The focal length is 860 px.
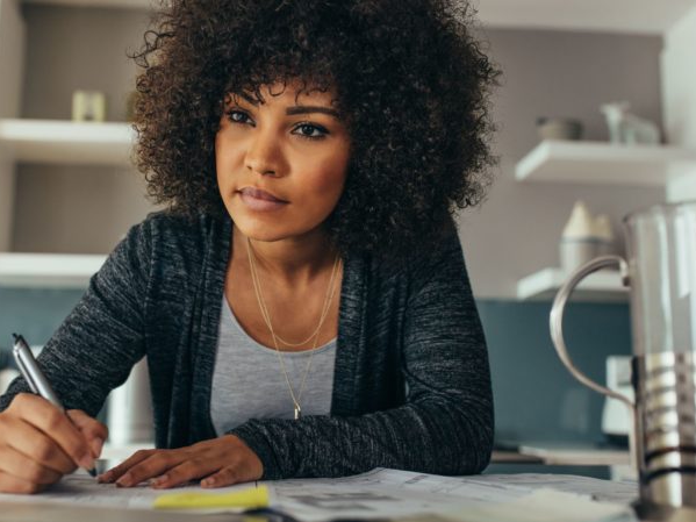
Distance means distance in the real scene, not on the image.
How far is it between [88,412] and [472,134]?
699 millimetres

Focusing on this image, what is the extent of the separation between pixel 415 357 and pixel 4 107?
2.17 meters

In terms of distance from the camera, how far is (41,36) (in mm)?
3070

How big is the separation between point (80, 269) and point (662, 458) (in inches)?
91.6

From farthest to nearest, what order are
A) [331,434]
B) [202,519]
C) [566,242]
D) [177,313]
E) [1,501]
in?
1. [566,242]
2. [177,313]
3. [331,434]
4. [1,501]
5. [202,519]

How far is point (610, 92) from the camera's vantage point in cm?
324

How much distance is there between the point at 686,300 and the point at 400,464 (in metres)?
0.44

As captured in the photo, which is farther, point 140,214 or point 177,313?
point 140,214

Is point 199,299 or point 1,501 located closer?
point 1,501

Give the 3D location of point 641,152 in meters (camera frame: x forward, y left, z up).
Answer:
(2.89, -0.97, 0.36)

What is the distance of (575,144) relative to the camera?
287 centimetres

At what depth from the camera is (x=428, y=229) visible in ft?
4.28

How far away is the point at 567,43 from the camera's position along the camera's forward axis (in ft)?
10.7

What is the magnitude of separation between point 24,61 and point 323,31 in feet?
7.27

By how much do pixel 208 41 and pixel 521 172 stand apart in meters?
2.01

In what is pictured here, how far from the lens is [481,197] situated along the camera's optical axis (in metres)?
1.48

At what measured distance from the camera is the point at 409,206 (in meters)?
1.30

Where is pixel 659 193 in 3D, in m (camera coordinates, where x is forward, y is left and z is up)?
(3.21, -1.14, 0.25)

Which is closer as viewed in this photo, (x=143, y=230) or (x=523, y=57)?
(x=143, y=230)

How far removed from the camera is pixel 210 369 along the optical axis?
3.99 feet

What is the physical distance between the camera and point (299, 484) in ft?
2.53

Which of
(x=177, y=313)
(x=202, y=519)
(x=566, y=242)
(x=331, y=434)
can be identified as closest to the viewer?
(x=202, y=519)

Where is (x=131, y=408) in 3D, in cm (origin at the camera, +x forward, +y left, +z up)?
(258, 65, -44)
